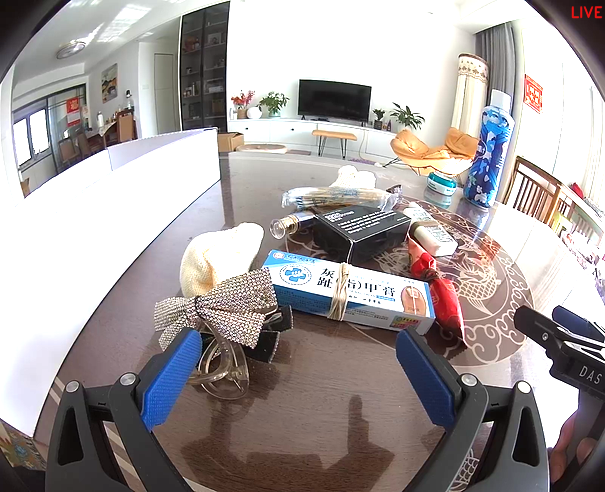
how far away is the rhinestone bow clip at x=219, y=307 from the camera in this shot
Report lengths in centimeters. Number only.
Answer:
12.0
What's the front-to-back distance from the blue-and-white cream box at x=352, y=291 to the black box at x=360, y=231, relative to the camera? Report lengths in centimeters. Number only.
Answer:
3.0
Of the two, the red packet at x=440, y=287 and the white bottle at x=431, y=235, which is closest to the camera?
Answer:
red packet
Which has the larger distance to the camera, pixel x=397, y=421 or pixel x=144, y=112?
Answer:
pixel x=144, y=112
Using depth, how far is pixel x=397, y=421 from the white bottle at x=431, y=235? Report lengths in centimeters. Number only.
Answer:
19.5
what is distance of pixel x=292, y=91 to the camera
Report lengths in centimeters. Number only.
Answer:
233.4
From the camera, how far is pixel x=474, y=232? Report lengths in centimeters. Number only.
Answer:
27.6
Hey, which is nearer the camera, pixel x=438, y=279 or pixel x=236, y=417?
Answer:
pixel x=236, y=417
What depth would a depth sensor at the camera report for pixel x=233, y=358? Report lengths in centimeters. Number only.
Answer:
13.0
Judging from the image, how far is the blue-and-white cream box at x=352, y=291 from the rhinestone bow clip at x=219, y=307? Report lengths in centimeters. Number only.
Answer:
9.9
